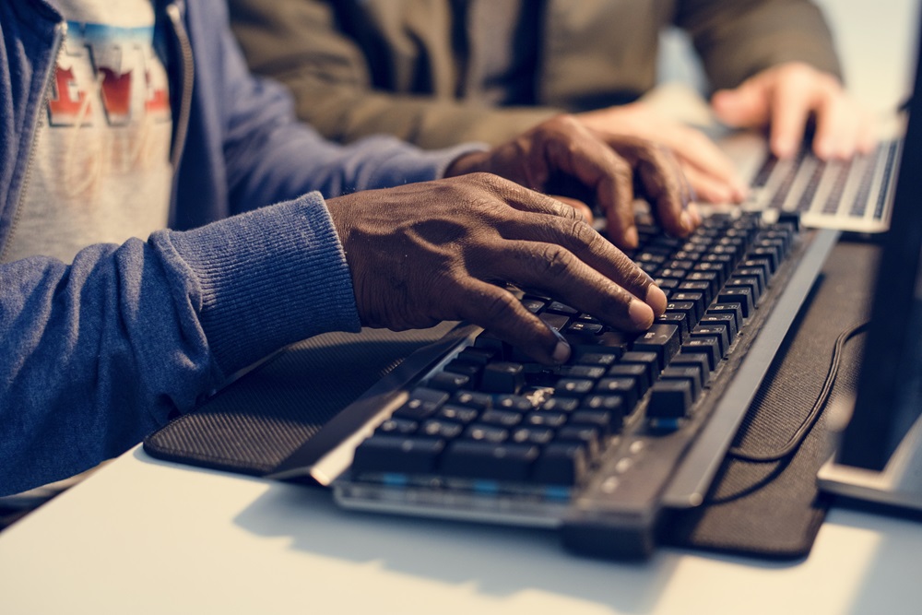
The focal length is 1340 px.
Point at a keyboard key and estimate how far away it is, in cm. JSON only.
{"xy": [489, 460], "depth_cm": 54.0}
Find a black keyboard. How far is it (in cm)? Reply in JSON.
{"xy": [585, 403], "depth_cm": 57.8}
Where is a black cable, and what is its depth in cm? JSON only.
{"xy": [813, 410], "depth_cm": 63.4}
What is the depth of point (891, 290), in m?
0.54
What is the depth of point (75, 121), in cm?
88.2
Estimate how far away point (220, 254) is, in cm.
69.1
